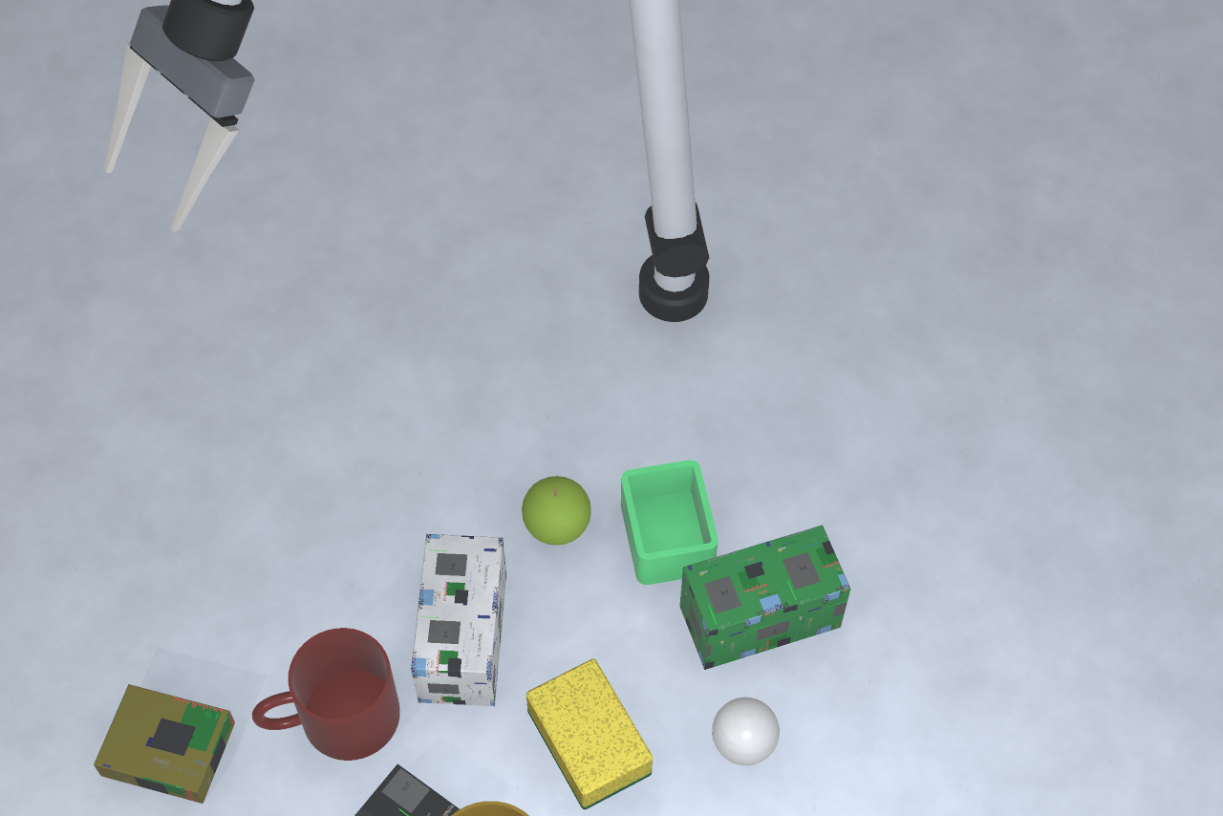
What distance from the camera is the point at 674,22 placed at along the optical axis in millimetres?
1489

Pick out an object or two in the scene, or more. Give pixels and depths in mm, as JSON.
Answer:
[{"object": "box", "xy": [460, 620], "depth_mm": 1583}, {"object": "sponge", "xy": [589, 734], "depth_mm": 1567}]

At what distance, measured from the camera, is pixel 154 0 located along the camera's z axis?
2044 mm

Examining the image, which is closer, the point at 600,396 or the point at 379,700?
the point at 379,700

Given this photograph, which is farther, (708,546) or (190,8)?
(708,546)

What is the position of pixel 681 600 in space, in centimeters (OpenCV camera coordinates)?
(6.2, 16.9, 165.3)

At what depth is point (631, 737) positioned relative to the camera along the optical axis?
1566mm

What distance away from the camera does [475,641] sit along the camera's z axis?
157.3 centimetres

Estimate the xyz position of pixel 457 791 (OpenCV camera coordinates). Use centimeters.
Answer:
(-13.0, 32.3, 158.2)

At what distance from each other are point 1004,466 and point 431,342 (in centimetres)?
55.6

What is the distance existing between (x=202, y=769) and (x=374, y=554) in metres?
0.250

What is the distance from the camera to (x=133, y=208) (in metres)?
1.897

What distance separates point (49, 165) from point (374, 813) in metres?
0.792

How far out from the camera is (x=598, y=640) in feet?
5.428

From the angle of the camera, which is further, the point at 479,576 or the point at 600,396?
the point at 600,396

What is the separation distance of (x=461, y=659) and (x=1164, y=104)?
0.972m

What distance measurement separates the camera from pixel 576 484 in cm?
168.0

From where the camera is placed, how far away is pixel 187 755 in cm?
156.8
